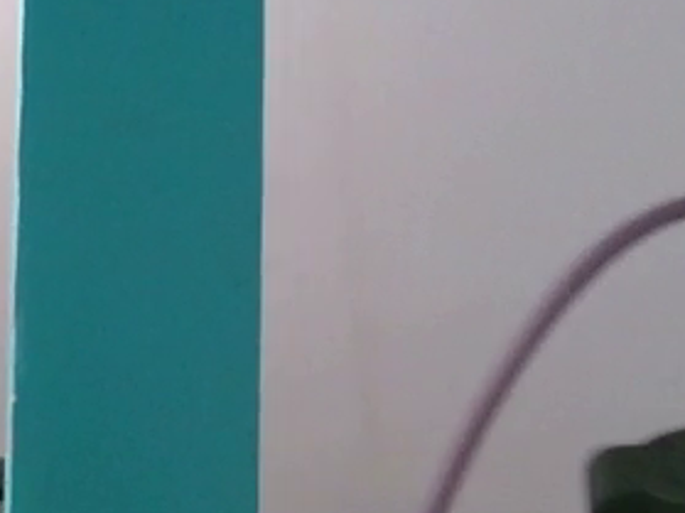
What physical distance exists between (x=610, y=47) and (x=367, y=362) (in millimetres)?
258

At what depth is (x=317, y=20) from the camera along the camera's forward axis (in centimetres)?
71.0

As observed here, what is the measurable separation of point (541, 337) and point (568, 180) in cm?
10.8

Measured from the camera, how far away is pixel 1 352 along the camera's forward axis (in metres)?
0.755

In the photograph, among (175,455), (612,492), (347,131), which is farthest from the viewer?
(347,131)

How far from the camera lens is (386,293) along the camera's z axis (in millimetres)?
762

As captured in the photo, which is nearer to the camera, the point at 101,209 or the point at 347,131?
the point at 101,209

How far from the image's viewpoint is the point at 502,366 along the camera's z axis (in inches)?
30.49

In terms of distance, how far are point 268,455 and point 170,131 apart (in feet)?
2.367

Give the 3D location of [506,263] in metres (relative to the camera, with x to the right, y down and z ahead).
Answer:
(0.105, 0.005, 0.759)

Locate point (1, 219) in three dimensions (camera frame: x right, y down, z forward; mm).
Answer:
(-243, -27, 728)

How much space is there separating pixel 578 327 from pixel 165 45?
2.320 ft

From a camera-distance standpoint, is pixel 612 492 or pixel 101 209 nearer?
pixel 101 209

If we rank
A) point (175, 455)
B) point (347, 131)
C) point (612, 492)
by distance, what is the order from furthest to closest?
point (347, 131), point (612, 492), point (175, 455)

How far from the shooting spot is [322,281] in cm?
75.8

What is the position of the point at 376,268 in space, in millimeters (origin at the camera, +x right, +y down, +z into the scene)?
(20, 9, 757)

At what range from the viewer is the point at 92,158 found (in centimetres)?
8.6

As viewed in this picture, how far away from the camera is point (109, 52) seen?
8.6 cm

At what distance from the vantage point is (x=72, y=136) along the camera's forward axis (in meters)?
0.085

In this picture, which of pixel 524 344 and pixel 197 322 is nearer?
pixel 197 322

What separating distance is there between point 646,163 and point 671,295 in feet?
0.302

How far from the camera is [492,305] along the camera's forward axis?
2.516 ft
